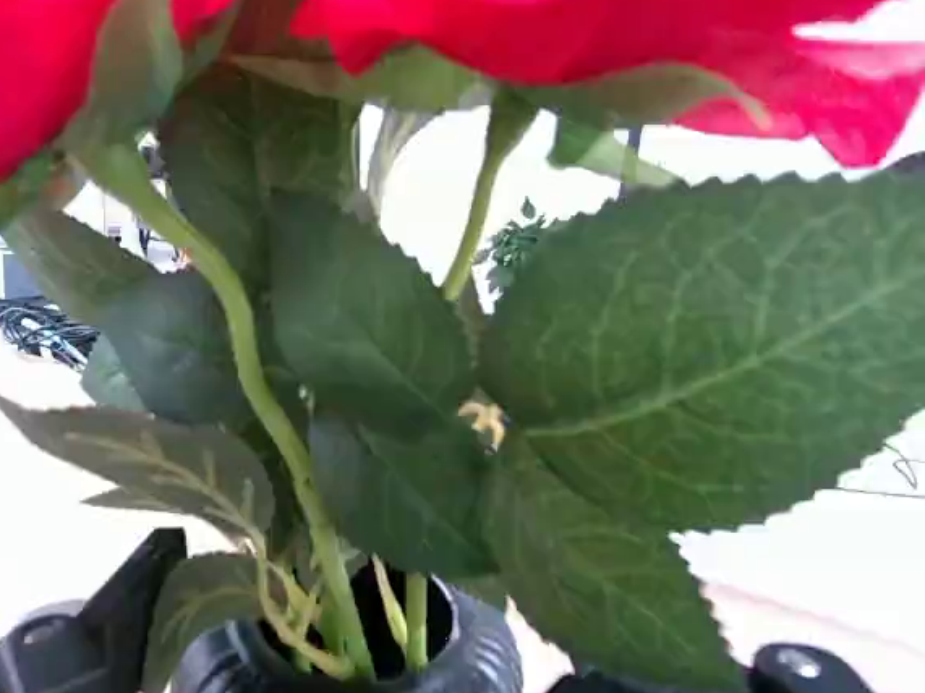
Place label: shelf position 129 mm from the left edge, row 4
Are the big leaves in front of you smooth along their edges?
No, their edges are jagged.

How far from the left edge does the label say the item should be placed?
The label says it should be placed 129 mm from the left edge.

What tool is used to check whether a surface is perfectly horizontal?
A spirit level

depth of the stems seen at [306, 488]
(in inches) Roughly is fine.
5

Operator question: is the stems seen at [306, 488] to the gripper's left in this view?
yes

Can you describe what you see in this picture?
I see a close-up of red flowers with green stems and large leaves standing in a dark ribbed container, with a bright white background and some bundled cables off to the left.

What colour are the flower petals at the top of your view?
Red

